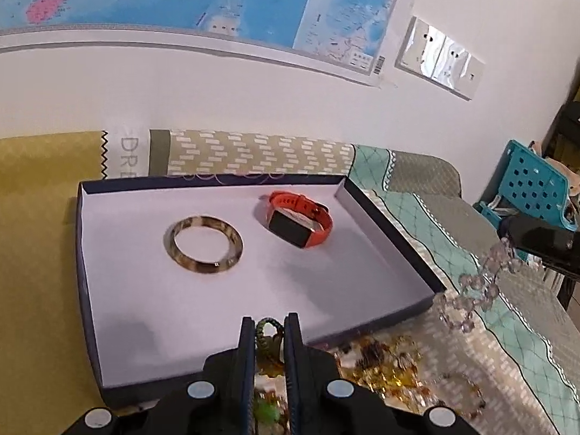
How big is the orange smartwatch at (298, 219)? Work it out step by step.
Actual size ≈ 6.2 cm
Edges: (269, 205), (328, 234)
Apparent size = √((328 - 269)² + (234 - 205)²) = 66 px
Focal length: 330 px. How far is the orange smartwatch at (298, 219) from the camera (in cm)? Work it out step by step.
Depth = focal length · actual size / apparent size = 330 · 6.2 / 66 = 31.0 cm
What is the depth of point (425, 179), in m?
0.58
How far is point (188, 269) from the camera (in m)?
0.25
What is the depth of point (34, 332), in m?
0.17
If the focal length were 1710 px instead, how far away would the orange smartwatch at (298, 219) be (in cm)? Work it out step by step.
Depth = focal length · actual size / apparent size = 1710 · 6.2 / 66 = 160.6 cm
